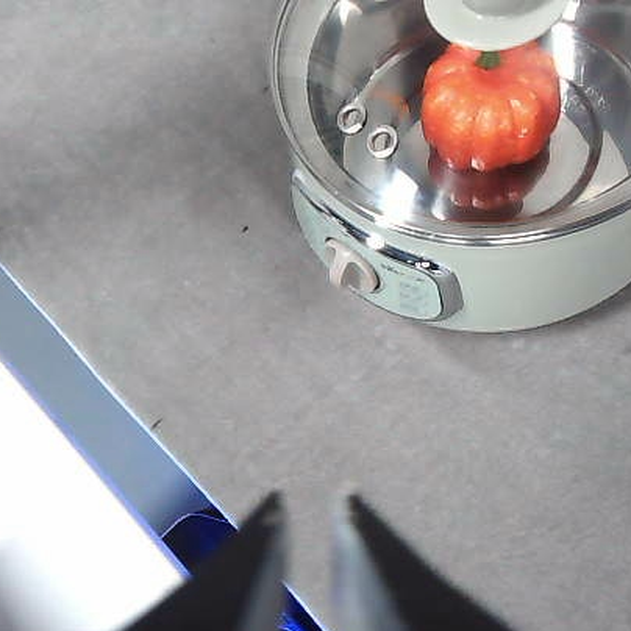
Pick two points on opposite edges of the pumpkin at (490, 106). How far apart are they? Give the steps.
Physical size ≈ 7.8 cm
Edge pixels: (421, 110), (559, 104)
Size in the image = √((559 − 421)² + (110 − 104)²) = 138 px
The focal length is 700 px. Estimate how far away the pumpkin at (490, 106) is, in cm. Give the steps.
Depth = focal length × physical size ÷ size in the image = 700 × 7.8 ÷ 138 = 39.6 cm
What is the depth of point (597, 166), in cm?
45.0
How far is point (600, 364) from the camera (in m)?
0.44
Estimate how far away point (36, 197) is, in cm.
57.6
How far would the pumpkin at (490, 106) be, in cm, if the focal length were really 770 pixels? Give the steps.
Depth = focal length × physical size ÷ size in the image = 770 × 7.8 ÷ 138 = 43.5 cm
